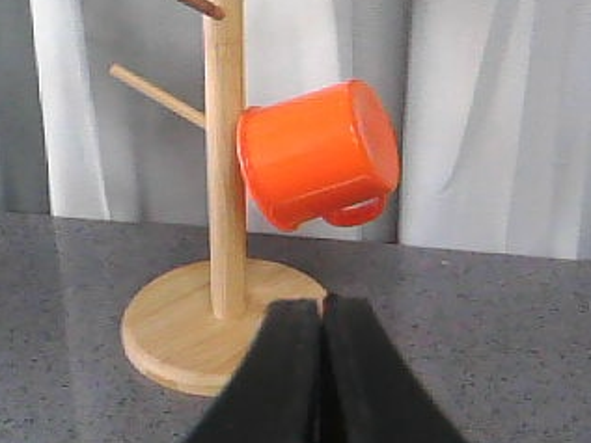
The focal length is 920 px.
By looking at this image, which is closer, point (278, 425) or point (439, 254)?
point (278, 425)

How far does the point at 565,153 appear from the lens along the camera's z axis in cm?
62.6

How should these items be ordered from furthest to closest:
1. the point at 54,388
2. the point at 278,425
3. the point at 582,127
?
the point at 582,127 → the point at 54,388 → the point at 278,425

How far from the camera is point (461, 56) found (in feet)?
1.944

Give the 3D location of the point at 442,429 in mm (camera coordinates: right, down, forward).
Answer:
(13, 18, 82)

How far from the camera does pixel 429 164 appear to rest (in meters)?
0.641

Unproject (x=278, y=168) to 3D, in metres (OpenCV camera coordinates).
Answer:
(-0.009, -0.028, 0.491)

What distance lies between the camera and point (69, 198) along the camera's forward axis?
0.713 metres

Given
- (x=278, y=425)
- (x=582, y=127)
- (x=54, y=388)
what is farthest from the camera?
(x=582, y=127)

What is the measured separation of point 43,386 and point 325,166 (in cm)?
20.7

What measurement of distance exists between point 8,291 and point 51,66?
16.2 centimetres

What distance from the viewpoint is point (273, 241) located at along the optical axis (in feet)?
2.233

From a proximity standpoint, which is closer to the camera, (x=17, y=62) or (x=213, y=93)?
(x=213, y=93)

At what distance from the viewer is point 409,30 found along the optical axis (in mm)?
623

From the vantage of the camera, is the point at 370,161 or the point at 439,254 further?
the point at 439,254

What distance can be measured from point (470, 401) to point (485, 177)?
0.175 meters

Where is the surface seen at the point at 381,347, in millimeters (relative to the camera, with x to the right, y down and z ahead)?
(9, 13, 98)

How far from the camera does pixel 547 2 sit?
0.566m

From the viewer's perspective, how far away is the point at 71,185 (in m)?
0.707

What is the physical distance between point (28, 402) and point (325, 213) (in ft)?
0.641

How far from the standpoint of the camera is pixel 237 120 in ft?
1.699

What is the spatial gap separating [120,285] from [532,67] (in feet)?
1.016

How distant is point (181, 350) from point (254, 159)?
5.07 inches
